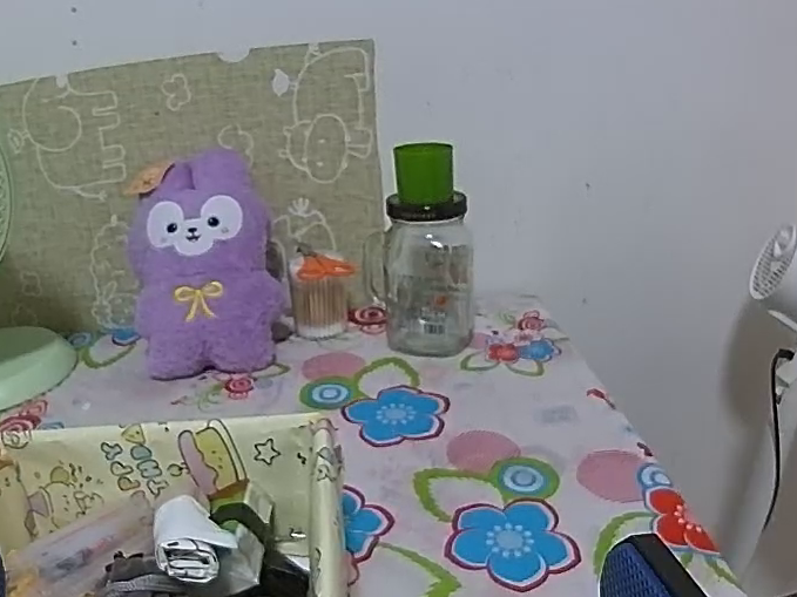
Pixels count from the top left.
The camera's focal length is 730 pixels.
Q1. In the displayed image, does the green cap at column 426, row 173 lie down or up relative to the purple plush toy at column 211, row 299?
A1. up

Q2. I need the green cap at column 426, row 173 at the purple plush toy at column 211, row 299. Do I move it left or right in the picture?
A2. left

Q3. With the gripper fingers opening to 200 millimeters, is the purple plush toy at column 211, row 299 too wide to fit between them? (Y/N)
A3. N.

